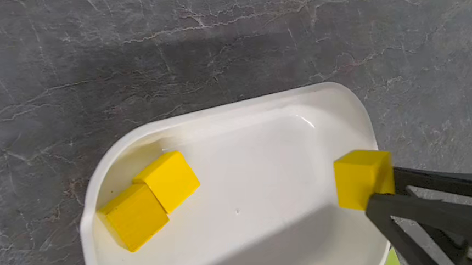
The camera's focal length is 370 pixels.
Is the white tray at column 256, row 260 sitting left or right of the yellow block at column 168, row 175 in the photo? Answer: Right
Tell me if the yellow block at column 168, row 175 is up or down from the white tray at column 256, row 260 in this photo. Answer: Up
Would the yellow block at column 168, row 175 turn out too wide for fingers spreading to 2.1 centimeters? Answer: Yes
